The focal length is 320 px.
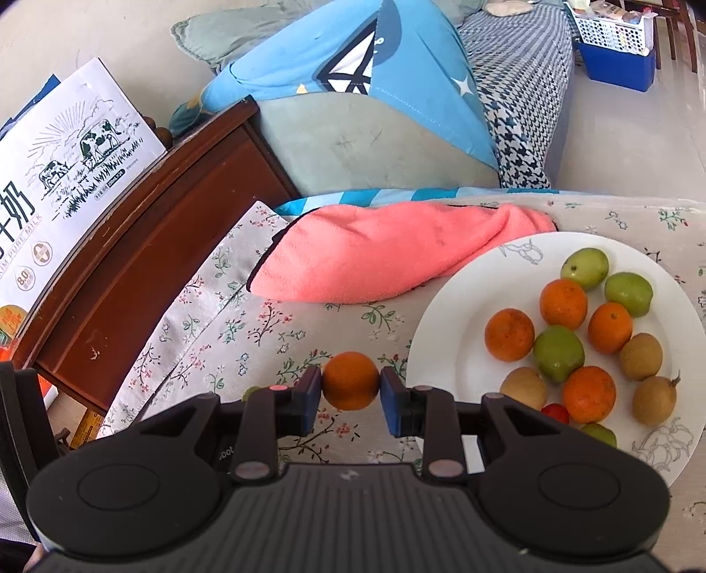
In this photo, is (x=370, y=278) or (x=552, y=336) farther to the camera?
(x=370, y=278)

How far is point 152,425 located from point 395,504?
6.1 centimetres

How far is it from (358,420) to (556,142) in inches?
30.70

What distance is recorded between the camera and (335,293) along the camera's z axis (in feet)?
0.944

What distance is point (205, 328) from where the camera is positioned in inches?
14.73

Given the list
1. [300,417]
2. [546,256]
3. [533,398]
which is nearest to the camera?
[300,417]

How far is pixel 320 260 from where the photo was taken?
0.306 m

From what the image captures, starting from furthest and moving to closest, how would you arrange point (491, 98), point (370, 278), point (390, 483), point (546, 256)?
point (491, 98) → point (370, 278) → point (546, 256) → point (390, 483)

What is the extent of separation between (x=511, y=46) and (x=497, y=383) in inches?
30.34

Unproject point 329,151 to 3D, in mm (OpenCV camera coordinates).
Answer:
(-25, -194, 409)

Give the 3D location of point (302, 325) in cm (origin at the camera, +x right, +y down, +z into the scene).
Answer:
(-4.1, 2.6, 29.5)

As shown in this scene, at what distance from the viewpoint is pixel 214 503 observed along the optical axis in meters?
0.044

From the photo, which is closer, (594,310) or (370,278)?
(594,310)

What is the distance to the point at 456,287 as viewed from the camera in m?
0.226

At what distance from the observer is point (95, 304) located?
0.311 metres

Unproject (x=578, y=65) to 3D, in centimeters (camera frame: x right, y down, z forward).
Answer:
(113.3, -113.9, 100.6)

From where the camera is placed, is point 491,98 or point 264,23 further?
point 264,23

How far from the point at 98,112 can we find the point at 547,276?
0.535m

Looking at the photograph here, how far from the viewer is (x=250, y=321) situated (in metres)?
0.333

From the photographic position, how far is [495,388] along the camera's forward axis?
0.580ft

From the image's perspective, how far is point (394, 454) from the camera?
0.181 meters

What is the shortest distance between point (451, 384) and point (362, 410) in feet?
0.205

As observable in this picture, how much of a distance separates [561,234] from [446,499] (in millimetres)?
231
